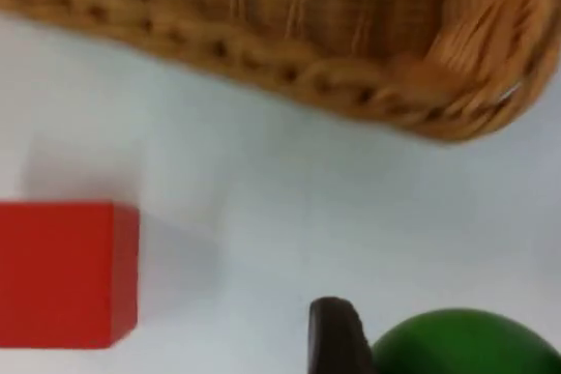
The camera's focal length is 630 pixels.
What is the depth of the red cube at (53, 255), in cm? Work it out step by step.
Actual span ≈ 4.7 cm
Endpoints: (52, 348), (55, 202)
Apparent span = √((55 - 52)² + (348 - 202)²) = 146 px
Depth = focal length · actual span / apparent span = 630 · 4.7 / 146 = 20.3 cm
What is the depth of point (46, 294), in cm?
20.2
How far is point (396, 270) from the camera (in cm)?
25.1
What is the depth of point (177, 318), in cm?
25.1
